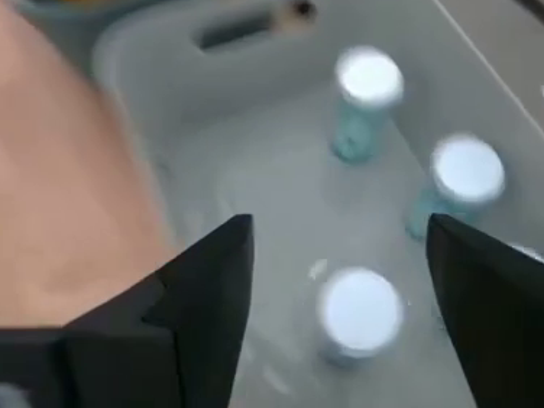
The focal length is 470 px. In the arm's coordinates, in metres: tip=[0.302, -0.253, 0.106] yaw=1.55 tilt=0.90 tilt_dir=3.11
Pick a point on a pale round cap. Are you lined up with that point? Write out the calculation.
Pale round cap: pixel (360, 314)
Where the gripper would land, going straight down: (322, 292)
Gap right in the image ≈ 0.012 m
Gap up in the image ≈ -0.007 m
Image right, in the arm's axes = (cos(yaw), sin(yaw)) = (cos(1.55), sin(1.55)) = (0.021, 1.000)
Image up, in the arm's axes = (-sin(yaw), cos(yaw)) = (-1.000, 0.021)
Move = gap right × image right + gap up × image up = 0.012 × (0.021, 1.000) + (-0.007) × (-1.000, 0.021) = (0.007, 0.012) m
New position = tip + move = (0.302, -0.253) + (0.007, 0.012) = (0.309, -0.241) m
Distance to move = √(0.007² + 0.012²) = 0.014 m
Lined up (within 0.02 m)? 0.014 < 0.02, so yes
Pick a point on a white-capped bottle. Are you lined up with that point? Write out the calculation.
White-capped bottle: pixel (463, 187)
Where the gripper would land, going straight down: (322, 292)
Gap right in the image ≈ 0.052 m
Gap up in the image ≈ 0.038 m
Image right, in the arm's axes = (cos(yaw), sin(yaw)) = (cos(1.55), sin(1.55)) = (0.021, 1.000)
Image up, in the arm's axes = (-sin(yaw), cos(yaw)) = (-1.000, 0.021)
Move = gap right × image right + gap up × image up = 0.052 × (0.021, 1.000) + 0.038 × (-1.000, 0.021) = (-0.037, 0.053) m
New position = tip + move = (0.302, -0.253) + (-0.037, 0.053) = (0.265, -0.200) m
Distance to move = √((-0.037)² + 0.053²) = 0.065 m
Lined up (within 0.02 m)? 0.065 ≥ 0.02, so no
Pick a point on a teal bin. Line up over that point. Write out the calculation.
Teal bin: pixel (71, 23)
Where the gripper would land, going straight down: (322, 292)
Gap right in the image ≈ -0.102 m
Gap up in the image ≈ 0.105 m
Image right, in the arm's axes = (cos(yaw), sin(yaw)) = (cos(1.55), sin(1.55)) = (0.021, 1.000)
Image up, in the arm's axes = (-sin(yaw), cos(yaw)) = (-1.000, 0.021)
Move = gap right × image right + gap up × image up = -0.102 × (0.021, 1.000) + 0.105 × (-1.000, 0.021) = (-0.107, -0.100) m
New position = tip + move = (0.302, -0.253) + (-0.107, -0.100) = (0.195, -0.353) m
Distance to move = √((-0.107)² + (-0.100)²) = 0.146 m
Already lined up (within 0.02 m)? 0.146 ≥ 0.02, so no
